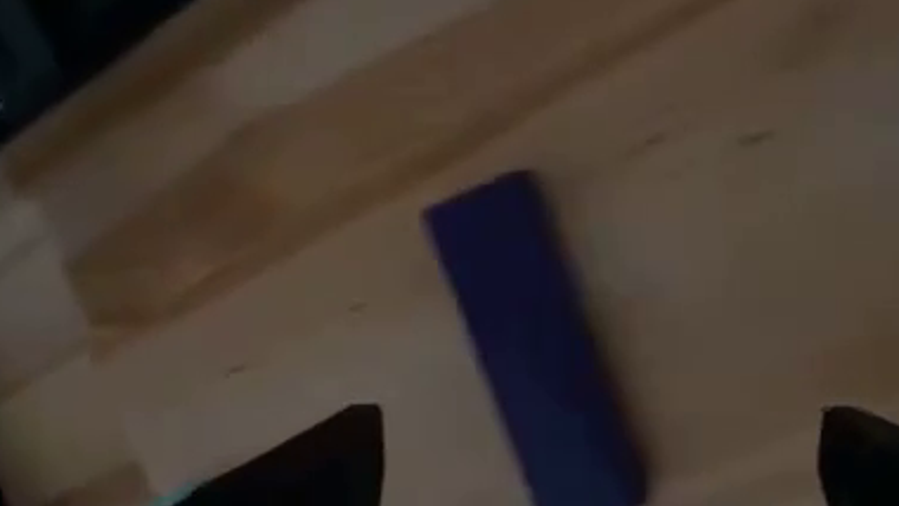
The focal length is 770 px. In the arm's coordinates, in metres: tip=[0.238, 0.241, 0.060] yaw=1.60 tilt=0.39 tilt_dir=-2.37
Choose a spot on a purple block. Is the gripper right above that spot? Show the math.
Purple block: pixel (533, 344)
Going straight down, the gripper lands at: (654, 389)
Gap right in the image ~ -0.023 m
Gap up in the image ~ 0.010 m
Image right, in the arm's axes = (cos(yaw), sin(yaw)) = (cos(1.60), sin(1.60)) = (-0.029, 1.000)
Image up, in the arm's axes = (-sin(yaw), cos(yaw)) = (-1.000, -0.029)
Move = gap right * image right + gap up * image up = -0.023 * (-0.029, 1.000) + 0.010 * (-1.000, -0.029) = (-0.009, -0.023) m
Goal = tip + move = (0.238, 0.241) + (-0.009, -0.023) = (0.229, 0.218) m
Distance to move = sqrt((-0.009)**2 + (-0.023)**2) = 0.025 m
Lined up (within 0.02 m)? 0.025 >= 0.02, so no
